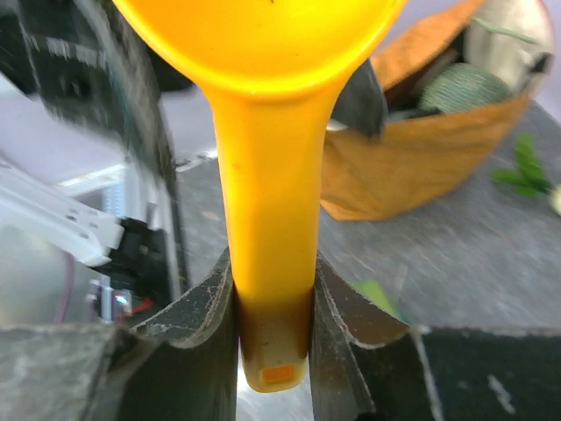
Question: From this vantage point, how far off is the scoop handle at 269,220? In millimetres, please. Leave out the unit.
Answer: 88

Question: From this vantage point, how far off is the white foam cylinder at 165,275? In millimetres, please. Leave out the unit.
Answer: Can't see any white foam cylinder.

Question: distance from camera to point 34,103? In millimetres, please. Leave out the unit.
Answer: 667

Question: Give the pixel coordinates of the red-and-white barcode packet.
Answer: Can't see any red-and-white barcode packet.

